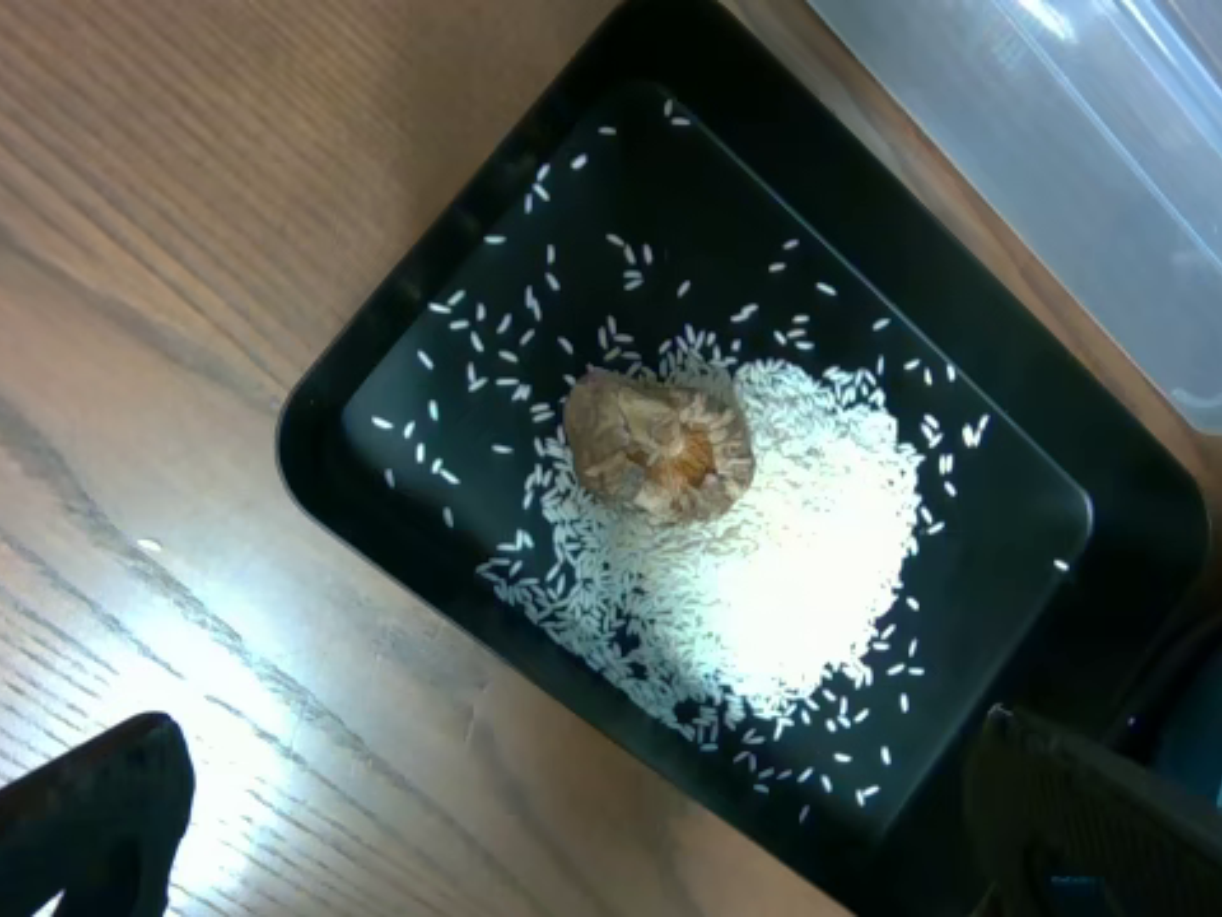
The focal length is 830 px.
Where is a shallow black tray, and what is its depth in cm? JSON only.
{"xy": [1070, 482], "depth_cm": 31.6}
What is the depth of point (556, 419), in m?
0.270
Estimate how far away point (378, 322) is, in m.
0.245
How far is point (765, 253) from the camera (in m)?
0.284
